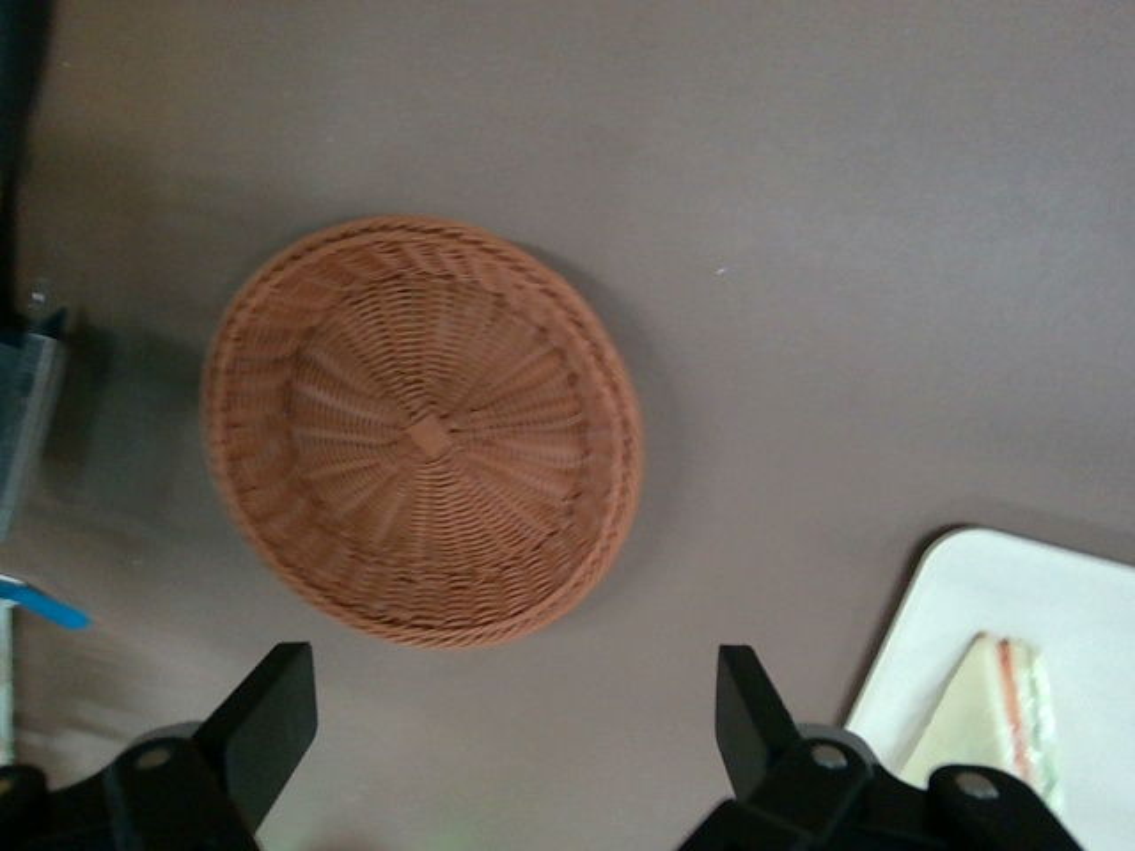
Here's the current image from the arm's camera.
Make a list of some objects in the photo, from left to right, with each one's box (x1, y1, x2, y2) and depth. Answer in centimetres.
- brown wicker basket: [204, 216, 642, 647], 47.8 cm
- white tray: [846, 528, 1135, 851], 47.4 cm

